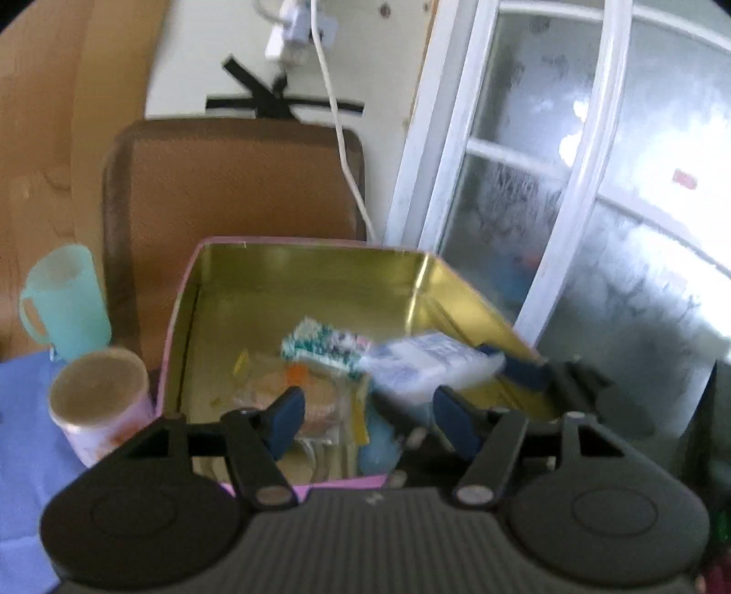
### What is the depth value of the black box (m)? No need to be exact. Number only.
no black box in this image

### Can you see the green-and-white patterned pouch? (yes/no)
yes

